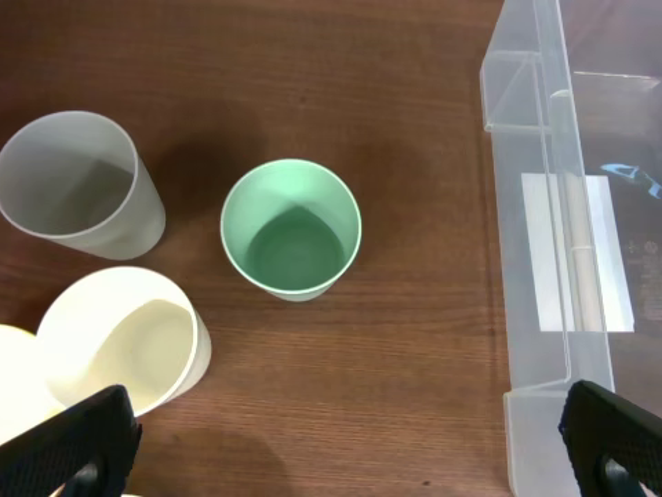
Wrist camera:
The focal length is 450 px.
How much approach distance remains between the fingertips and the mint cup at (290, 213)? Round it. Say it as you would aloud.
nine inches
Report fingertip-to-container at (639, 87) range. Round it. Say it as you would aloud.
seventeen inches
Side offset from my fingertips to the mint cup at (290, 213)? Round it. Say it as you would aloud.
left by two inches
